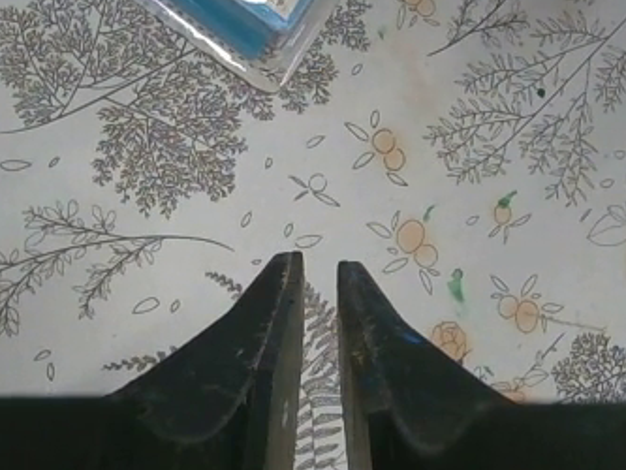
Prompt: At what distance from the camera does the point at (x=87, y=284) appear?
a) 327 mm
b) 232 mm
Response: b

Prompt: What's the depth of the point at (x=455, y=245) in this frame?
a) 1302 mm
b) 607 mm
c) 283 mm
d) 132 mm
Response: c

Prompt: For the point at (x=356, y=228) and the point at (x=79, y=273), which is farther from the camera?
a) the point at (x=356, y=228)
b) the point at (x=79, y=273)
Response: a

Prompt: Does the camera see the point at (x=66, y=220) at a greater distance than the point at (x=406, y=31)?
a) No
b) Yes
Response: a

Prompt: Tell me how far into the scene the point at (x=549, y=143) sits, measured from the camera.
a) 503 mm
b) 303 mm
c) 837 mm
d) 1390 mm
Response: b

